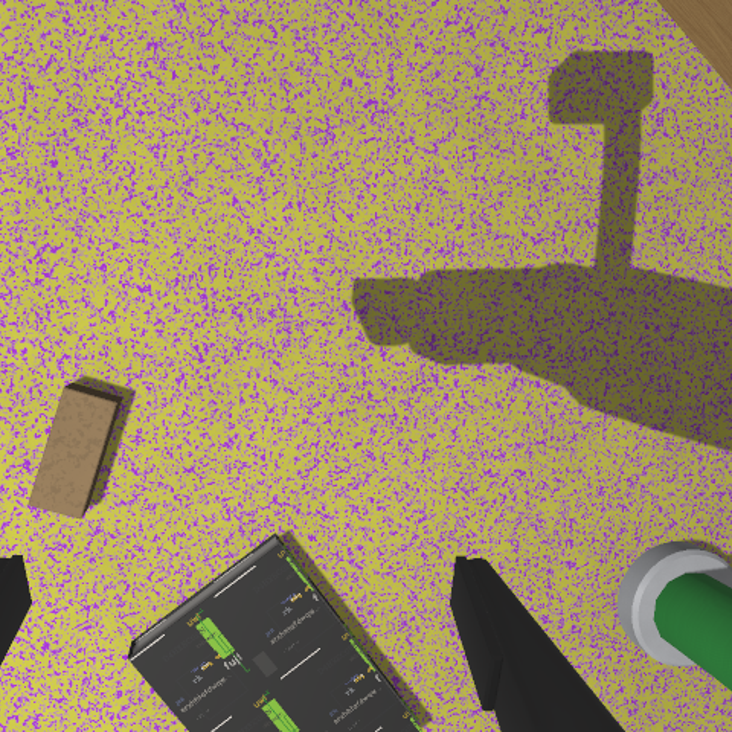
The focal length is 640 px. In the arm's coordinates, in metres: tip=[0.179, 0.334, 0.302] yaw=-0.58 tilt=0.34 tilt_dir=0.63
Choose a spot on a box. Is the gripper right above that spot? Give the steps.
Box: at (75, 450)
Where the gripper would land: (219, 390)
Error right in the picture ≈ -0.090 m
Error up in the picture ≈ -0.033 m
Picture right, in the arm's axes = (cos(yaw), sin(yaw)) = (cos(-0.58), sin(-0.58)) = (0.836, -0.548)
Picture up, in the arm's axes = (-sin(yaw), cos(yaw)) = (0.548, 0.836)
Move = error right × picture right + error up × picture up = -0.090 × (0.836, -0.548) + (-0.033) × (0.548, 0.836) = (-0.093, 0.022) m
Target = tip + move = (0.179, 0.334) + (-0.093, 0.022) = (0.086, 0.356) m
Distance to move = √((-0.093)² + 0.022²) = 0.096 m
Lined up (within 0.02 m)? 0.096 ≥ 0.02, so no
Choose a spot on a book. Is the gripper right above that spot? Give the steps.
Book: at (266, 656)
Where the gripper would land: (219, 390)
Error right in the picture ≈ 0.030 m
Error up in the picture ≈ -0.177 m
Picture right, in the arm's axes = (cos(yaw), sin(yaw)) = (cos(-0.58), sin(-0.58)) = (0.836, -0.548)
Picture up, in the arm's axes = (-sin(yaw), cos(yaw)) = (0.548, 0.836)
Move = error right × picture right + error up × picture up = 0.030 × (0.836, -0.548) + (-0.177) × (0.548, 0.836) = (-0.072, -0.164) m
Target = tip + move = (0.179, 0.334) + (-0.072, -0.164) = (0.107, 0.170) m
Distance to move = √((-0.072)² + (-0.164)²) = 0.179 m
Lined up (within 0.02 m)? 0.179 ≥ 0.02, so no
